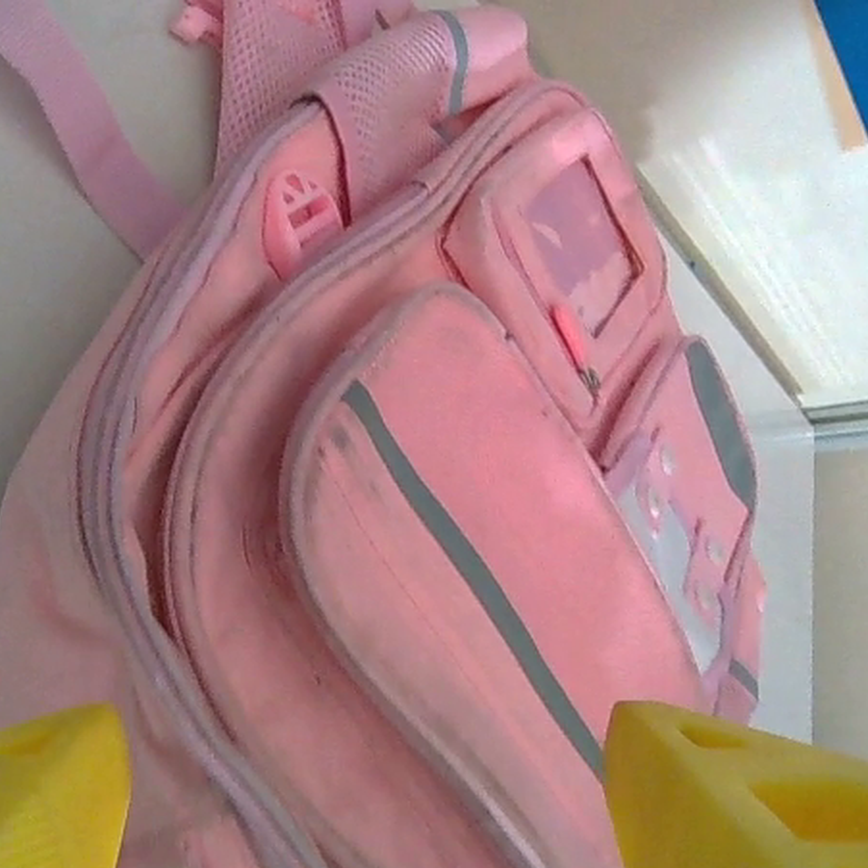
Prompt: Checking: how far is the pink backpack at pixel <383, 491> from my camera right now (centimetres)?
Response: Approximately 21.0 cm

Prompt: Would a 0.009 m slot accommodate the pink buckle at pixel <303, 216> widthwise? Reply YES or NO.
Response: NO

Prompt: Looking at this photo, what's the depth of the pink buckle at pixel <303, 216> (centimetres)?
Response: Approximately 24.4 cm

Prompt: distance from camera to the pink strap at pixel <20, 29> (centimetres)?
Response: Approximately 22.9 cm

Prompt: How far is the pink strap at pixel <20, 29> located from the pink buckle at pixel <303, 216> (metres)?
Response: Approximately 0.102 m

